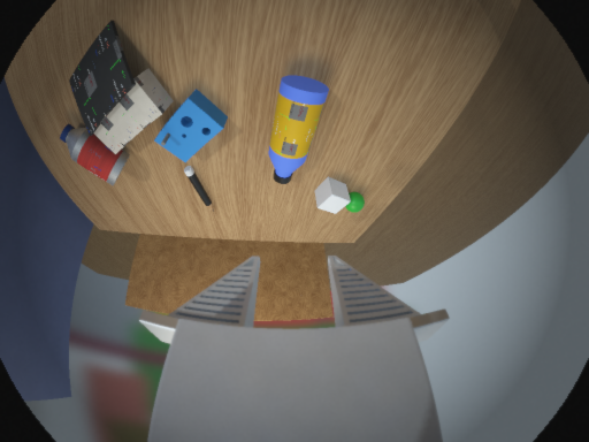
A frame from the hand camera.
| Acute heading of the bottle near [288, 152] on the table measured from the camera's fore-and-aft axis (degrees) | 14 |
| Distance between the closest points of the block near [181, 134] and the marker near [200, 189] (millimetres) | 33 |
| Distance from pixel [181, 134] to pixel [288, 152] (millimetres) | 149 |
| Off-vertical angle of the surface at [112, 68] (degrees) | 68 |
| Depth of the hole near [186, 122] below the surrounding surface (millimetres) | 14 |
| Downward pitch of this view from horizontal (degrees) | 32 |
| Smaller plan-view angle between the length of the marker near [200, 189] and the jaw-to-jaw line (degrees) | 87 |
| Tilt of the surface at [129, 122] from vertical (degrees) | 90 |
